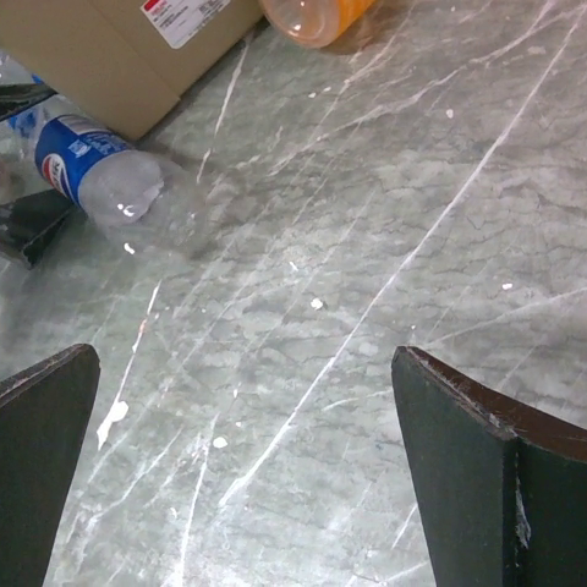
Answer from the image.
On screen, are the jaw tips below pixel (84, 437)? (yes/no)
No.
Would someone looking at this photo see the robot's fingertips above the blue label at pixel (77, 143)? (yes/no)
No.
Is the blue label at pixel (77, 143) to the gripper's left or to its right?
left
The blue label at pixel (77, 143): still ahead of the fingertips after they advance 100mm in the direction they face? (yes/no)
Yes.
